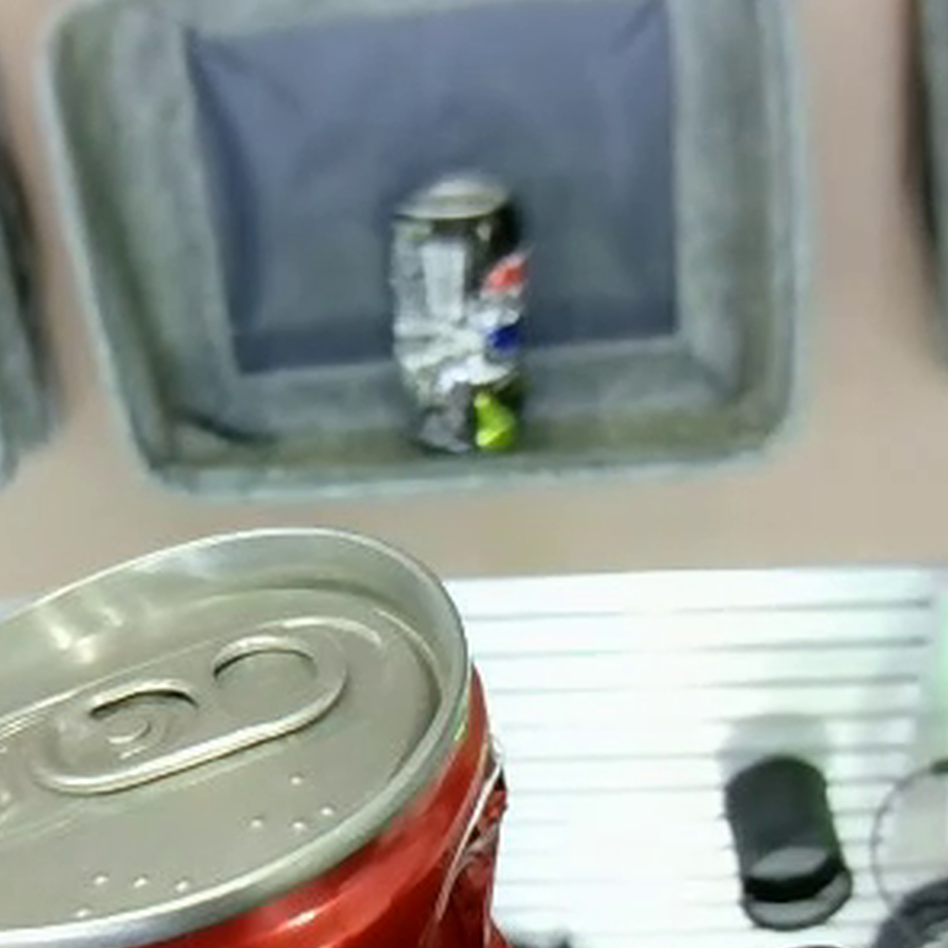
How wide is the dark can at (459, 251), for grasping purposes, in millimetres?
55 mm
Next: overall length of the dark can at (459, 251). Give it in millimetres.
117 mm
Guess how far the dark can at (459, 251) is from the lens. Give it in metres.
0.45 m
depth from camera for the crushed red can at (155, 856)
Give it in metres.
0.09 m
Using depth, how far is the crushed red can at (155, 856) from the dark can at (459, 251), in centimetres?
40 cm
